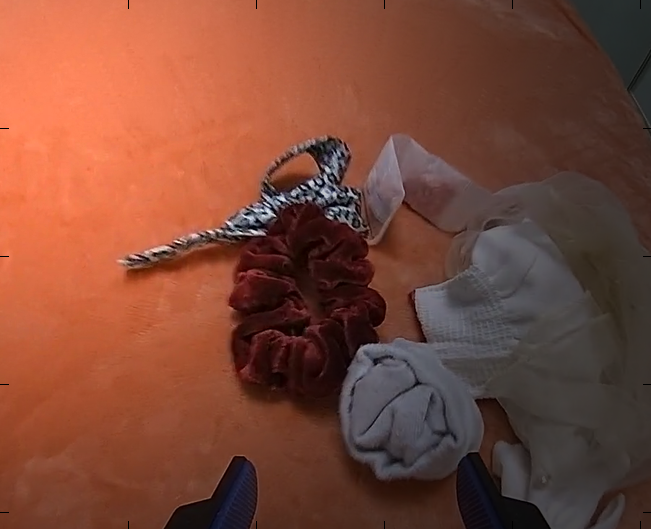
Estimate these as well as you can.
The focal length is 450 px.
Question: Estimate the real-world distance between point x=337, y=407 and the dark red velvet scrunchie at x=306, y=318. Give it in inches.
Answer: About 1.6 inches, straight-line.

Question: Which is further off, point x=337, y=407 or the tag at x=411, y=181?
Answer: The tag at x=411, y=181 is more distant.

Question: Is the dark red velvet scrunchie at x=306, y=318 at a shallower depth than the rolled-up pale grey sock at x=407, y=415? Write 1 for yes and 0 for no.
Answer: 0

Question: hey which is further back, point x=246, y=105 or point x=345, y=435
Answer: It's point x=246, y=105.

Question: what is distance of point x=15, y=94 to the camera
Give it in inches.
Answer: Estimated at 10.9 inches.

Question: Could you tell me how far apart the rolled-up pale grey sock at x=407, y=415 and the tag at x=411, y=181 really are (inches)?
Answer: Around 5.7 inches, point to point.

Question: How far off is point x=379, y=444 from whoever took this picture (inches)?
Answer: It's 5.9 inches away.

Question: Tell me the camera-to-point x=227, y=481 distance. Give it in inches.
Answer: It's 3.8 inches away.

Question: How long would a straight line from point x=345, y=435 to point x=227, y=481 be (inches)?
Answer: Roughly 2.7 inches in a straight line.

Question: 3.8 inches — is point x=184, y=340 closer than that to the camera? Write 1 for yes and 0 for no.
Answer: 0

